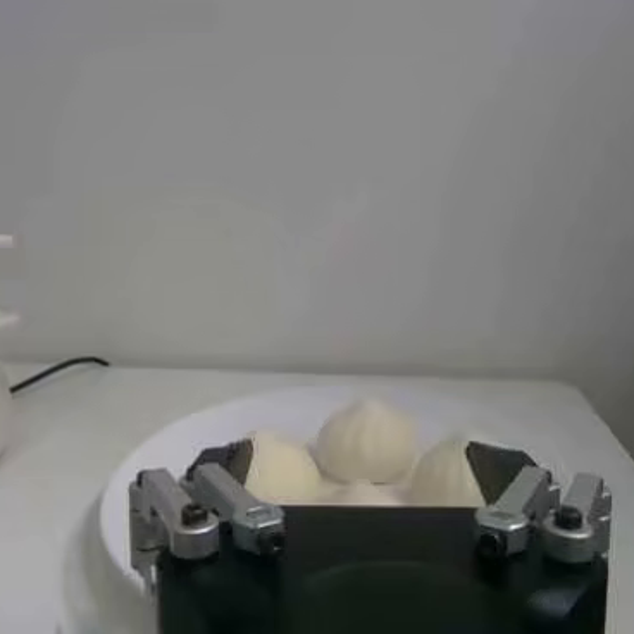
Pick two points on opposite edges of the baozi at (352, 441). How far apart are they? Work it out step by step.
True size ≈ 7.9 cm
Opposite edges: (316, 441), (417, 441)
Apparent size = 417 − 316 = 101 px
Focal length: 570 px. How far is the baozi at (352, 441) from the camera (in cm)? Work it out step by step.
Depth = focal length × true size ÷ apparent size = 570 × 7.9 ÷ 101 = 44.6 cm
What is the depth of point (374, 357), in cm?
67.1
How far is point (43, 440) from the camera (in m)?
0.528
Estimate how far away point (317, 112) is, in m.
0.614
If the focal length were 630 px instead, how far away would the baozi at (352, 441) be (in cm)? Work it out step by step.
Depth = focal length × true size ÷ apparent size = 630 × 7.9 ÷ 101 = 49.3 cm
